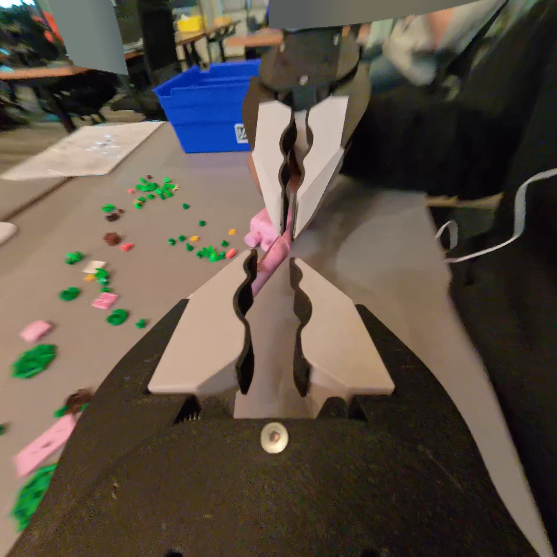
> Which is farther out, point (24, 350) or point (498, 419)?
point (24, 350)
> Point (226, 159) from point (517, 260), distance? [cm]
43
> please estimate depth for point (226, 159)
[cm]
43
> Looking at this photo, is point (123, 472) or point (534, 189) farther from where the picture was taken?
point (534, 189)
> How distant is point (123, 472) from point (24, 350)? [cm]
25
